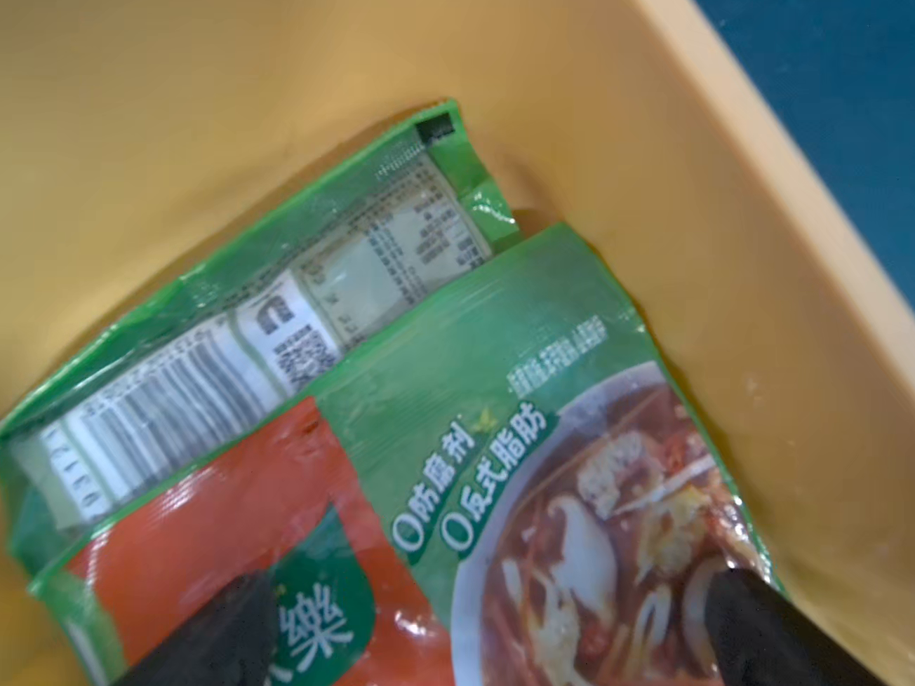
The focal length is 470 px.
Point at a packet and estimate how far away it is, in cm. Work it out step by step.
Pixel: (182, 377)
Opposite edges: (6, 502), (481, 164)
Apparent size = sqrt((481 - 6)^2 + (502 - 164)^2) = 583 px
Actual size: about 11.4 cm
Depth = focal length * actual size / apparent size = 470 * 11.4 / 583 = 9.2 cm
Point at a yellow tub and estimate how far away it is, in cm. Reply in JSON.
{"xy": [69, 102], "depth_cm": 7.2}
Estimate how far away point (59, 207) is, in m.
0.085
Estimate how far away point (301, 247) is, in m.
0.095
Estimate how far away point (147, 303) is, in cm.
9.5
